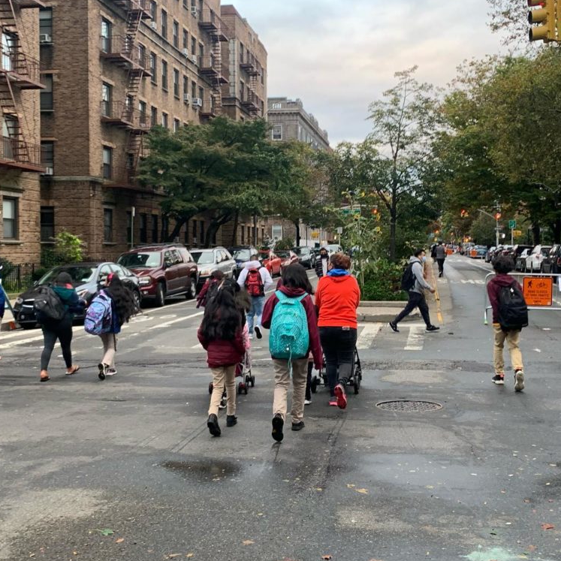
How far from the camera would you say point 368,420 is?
7.80 meters

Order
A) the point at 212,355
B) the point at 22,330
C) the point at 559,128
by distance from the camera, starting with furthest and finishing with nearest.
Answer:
1. the point at 559,128
2. the point at 22,330
3. the point at 212,355

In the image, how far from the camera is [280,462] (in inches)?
244

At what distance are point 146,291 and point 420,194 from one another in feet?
33.7

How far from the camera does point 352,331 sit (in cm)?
821

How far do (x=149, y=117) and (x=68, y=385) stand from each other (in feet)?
116

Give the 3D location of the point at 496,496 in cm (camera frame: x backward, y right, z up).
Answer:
(-535, 156, -156)

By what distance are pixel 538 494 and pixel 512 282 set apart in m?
4.57

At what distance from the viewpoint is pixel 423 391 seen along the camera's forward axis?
9.37m

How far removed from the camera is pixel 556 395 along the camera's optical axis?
906 cm

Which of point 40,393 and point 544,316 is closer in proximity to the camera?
point 40,393

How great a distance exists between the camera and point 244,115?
6615 centimetres

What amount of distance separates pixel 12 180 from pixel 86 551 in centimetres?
2741

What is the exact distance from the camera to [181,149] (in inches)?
1538

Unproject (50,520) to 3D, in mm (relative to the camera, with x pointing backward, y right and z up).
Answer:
(-4921, -1527, -1591)

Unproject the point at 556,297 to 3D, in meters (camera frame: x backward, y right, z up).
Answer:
(-24.52, 9.20, -0.57)

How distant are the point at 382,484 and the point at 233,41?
6238cm

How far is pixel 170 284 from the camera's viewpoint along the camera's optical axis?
24069 millimetres

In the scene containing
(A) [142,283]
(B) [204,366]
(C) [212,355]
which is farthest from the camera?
(A) [142,283]

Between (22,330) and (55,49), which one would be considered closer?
(22,330)

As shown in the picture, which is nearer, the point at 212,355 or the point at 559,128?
the point at 212,355

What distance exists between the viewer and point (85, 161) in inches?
1419

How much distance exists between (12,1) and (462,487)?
1140 inches
